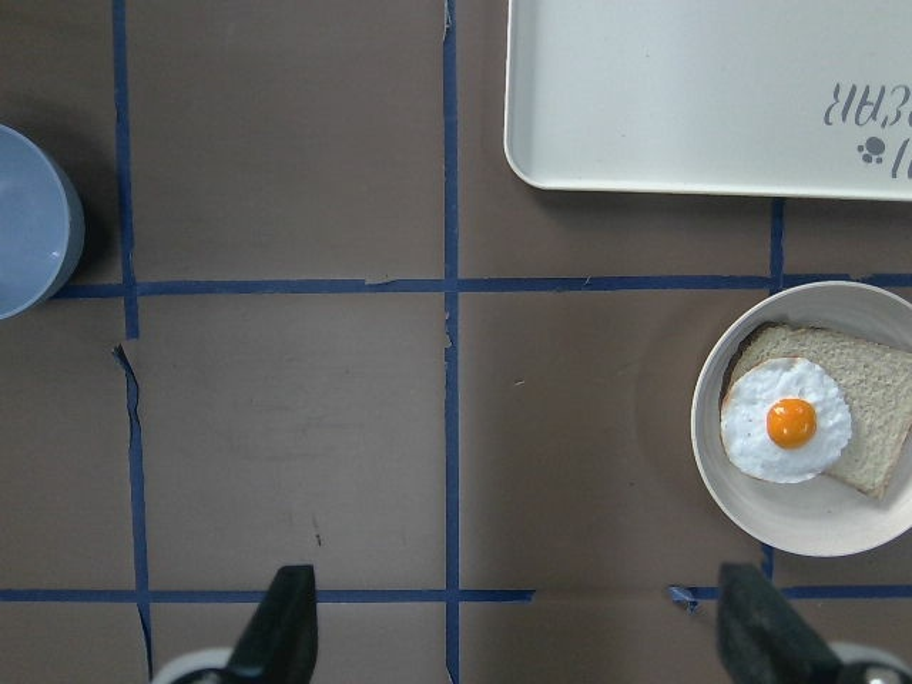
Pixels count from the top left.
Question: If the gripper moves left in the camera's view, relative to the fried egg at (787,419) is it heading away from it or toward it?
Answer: away from it

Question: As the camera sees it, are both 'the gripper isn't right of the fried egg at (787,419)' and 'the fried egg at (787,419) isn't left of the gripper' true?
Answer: yes

